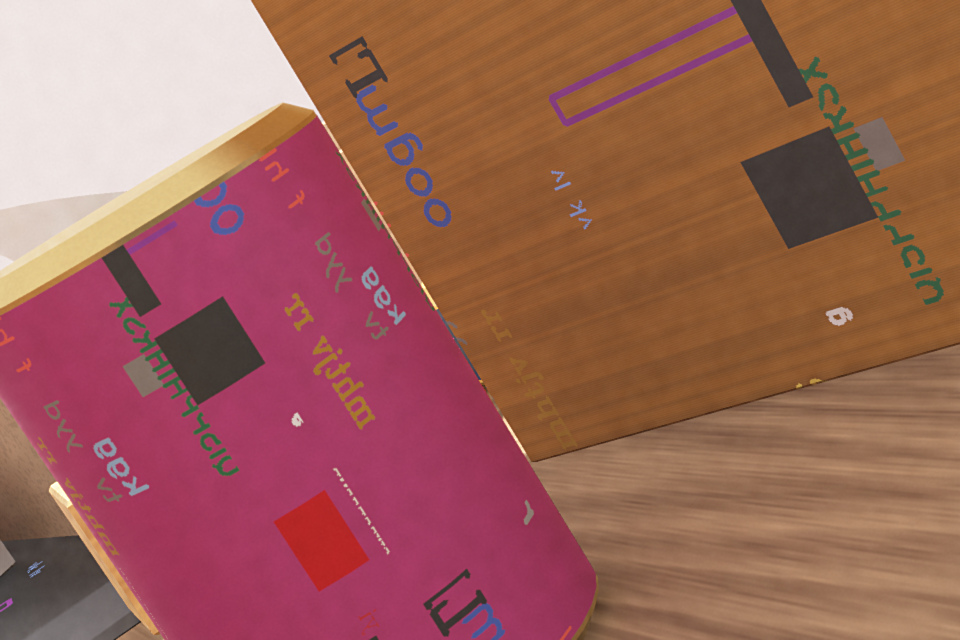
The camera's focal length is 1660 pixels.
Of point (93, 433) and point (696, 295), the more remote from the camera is point (696, 295).
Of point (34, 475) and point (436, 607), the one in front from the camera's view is point (436, 607).
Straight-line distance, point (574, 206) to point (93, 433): 13.3 centimetres.
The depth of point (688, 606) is 29.2 centimetres.
